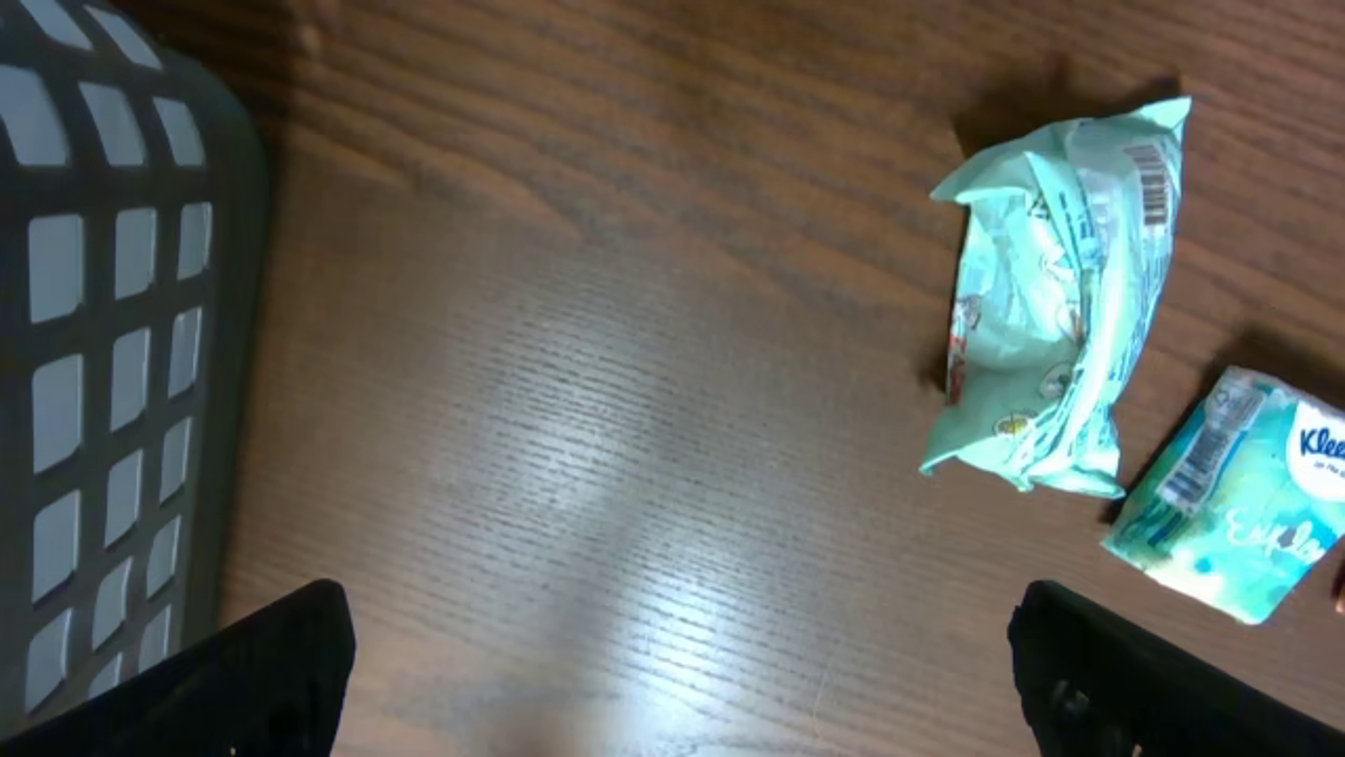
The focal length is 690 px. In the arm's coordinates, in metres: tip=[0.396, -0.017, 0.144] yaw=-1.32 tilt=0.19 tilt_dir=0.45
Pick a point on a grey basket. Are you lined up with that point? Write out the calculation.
Grey basket: at (133, 177)
Going straight down, the gripper lands at: (691, 357)
Gap right in the image: about -0.131 m
Gap up in the image: about 0.059 m
Image right, in the arm's axes = (cos(yaw), sin(yaw)) = (cos(-1.32), sin(-1.32)) = (0.248, -0.969)
Image up, in the arm's axes = (-sin(yaw), cos(yaw)) = (0.969, 0.248)
Move = gap right * image right + gap up * image up = -0.131 * (0.248, -0.969) + 0.059 * (0.969, 0.248) = (0.025, 0.142) m
Target = tip + move = (0.396, -0.017) + (0.025, 0.142) = (0.421, 0.125) m
Length of the move = sqrt(0.025^2 + 0.142^2) = 0.144 m
Lined up (within 0.02 m)? 0.144 >= 0.02, so no
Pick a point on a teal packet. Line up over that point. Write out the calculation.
Teal packet: at (1072, 190)
Going straight down, the gripper lands at: (691, 357)
Gap right in the image: about 0.103 m
Gap up in the image: about 0.058 m
Image right, in the arm's axes = (cos(yaw), sin(yaw)) = (cos(-1.32), sin(-1.32)) = (0.248, -0.969)
Image up, in the arm's axes = (-sin(yaw), cos(yaw)) = (0.969, 0.248)
Move = gap right * image right + gap up * image up = 0.103 * (0.248, -0.969) + 0.058 * (0.969, 0.248) = (0.082, -0.085) m
Target = tip + move = (0.396, -0.017) + (0.082, -0.085) = (0.478, -0.102) m
Length of the move = sqrt(0.082^2 + (-0.085)^2) = 0.118 m
Lined up to begin with (within 0.02 m)? 0.118 >= 0.02, so no
